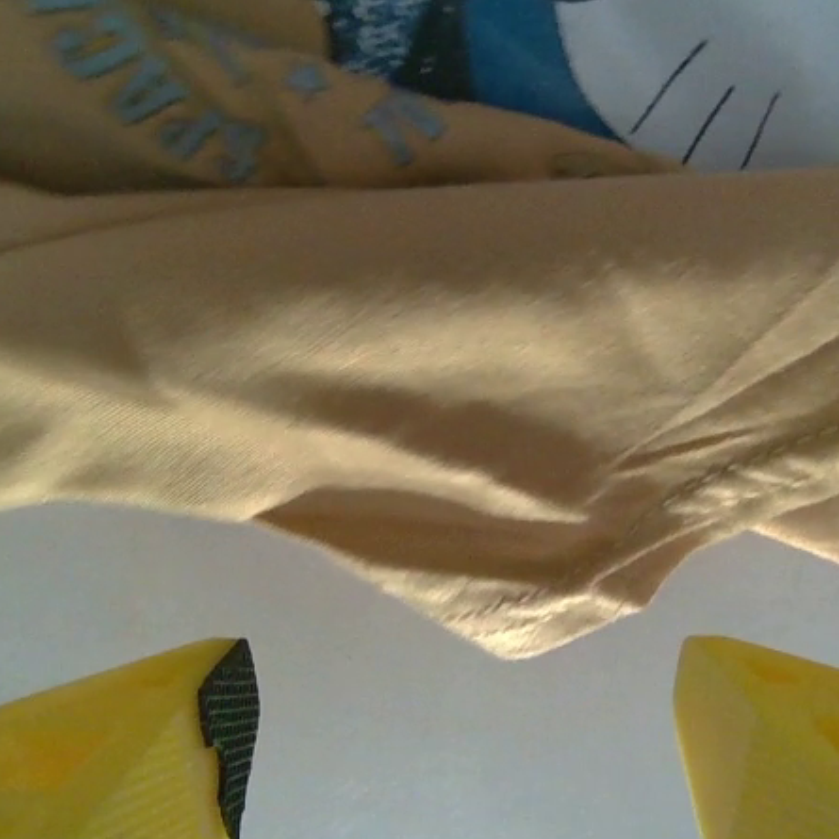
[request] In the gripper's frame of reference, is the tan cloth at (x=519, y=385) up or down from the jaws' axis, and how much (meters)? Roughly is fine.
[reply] up: 0.04
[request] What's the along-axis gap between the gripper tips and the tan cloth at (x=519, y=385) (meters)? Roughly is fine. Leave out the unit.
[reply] 0.01
